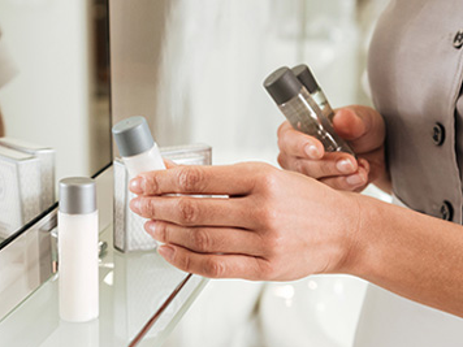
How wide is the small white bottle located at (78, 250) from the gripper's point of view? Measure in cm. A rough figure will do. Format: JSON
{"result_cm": 2}
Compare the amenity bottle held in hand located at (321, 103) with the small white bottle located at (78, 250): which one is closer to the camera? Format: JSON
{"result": "small white bottle"}
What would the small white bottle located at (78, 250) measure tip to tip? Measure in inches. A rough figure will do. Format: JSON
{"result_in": 3}
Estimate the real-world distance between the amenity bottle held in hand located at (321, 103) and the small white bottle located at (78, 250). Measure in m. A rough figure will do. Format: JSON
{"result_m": 0.24}
